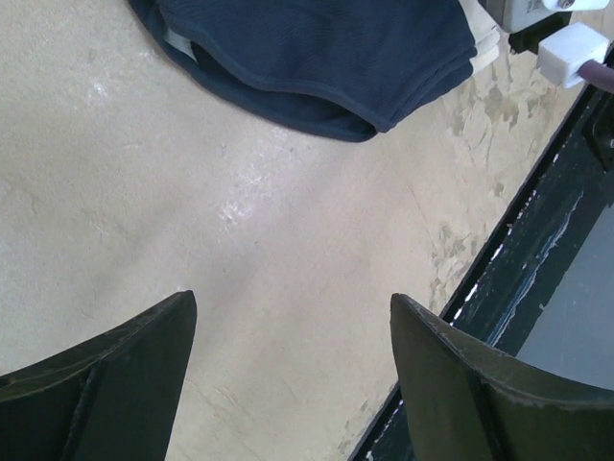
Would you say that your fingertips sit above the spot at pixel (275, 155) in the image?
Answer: No.
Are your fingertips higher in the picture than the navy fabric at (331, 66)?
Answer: No.
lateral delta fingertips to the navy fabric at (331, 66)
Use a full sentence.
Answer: Lining my fingers up with the navy fabric at (331, 66) takes a sideways move of 1.9 centimeters to the right.
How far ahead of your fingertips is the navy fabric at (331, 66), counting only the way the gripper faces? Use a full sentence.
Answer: The axial distance from the jaws to the navy fabric at (331, 66) is 16.1 centimeters.
